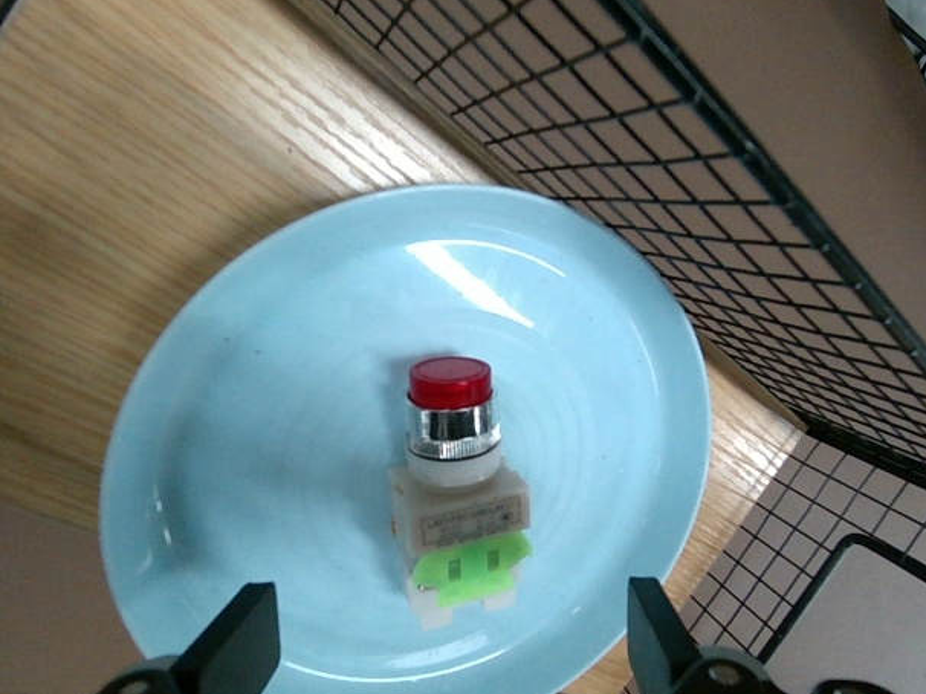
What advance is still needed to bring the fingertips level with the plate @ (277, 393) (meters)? 0.009 meters
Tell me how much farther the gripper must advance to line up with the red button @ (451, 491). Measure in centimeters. 0.6 centimeters
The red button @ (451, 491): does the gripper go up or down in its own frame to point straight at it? up
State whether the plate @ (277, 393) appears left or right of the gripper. left
